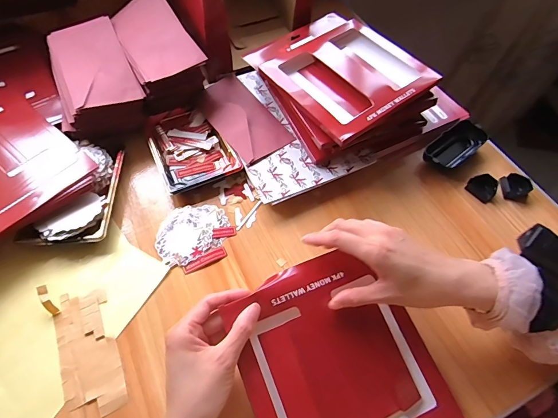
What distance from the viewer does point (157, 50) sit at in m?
0.528

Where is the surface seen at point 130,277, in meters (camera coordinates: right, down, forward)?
(-0.186, 0.086, 0.431)

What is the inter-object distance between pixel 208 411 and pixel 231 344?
56 millimetres

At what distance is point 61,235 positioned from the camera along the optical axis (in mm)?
426

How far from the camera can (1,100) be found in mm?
541

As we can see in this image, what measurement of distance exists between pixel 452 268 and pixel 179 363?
0.272 m

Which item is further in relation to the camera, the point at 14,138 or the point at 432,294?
the point at 14,138

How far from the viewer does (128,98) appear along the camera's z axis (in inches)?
19.72

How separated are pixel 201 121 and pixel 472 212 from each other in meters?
0.435

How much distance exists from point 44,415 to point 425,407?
391mm

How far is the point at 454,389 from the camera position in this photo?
380mm

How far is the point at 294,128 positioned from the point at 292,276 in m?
0.257

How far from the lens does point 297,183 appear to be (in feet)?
1.590

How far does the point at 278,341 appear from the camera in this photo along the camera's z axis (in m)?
0.346

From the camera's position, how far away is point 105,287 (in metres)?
0.424

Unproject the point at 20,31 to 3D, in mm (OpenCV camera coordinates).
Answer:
(-464, -318, 615)

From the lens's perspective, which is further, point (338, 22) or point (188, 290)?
point (338, 22)

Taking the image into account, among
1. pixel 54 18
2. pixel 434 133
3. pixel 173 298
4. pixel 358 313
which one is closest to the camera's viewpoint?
pixel 358 313

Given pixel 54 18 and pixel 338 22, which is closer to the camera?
pixel 338 22

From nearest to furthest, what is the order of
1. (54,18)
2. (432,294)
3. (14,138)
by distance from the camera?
(432,294) → (14,138) → (54,18)

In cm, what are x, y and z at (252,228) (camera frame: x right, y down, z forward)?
(-3.7, 2.6, 47.3)

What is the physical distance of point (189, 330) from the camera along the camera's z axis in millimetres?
324

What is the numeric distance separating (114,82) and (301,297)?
16.30 inches
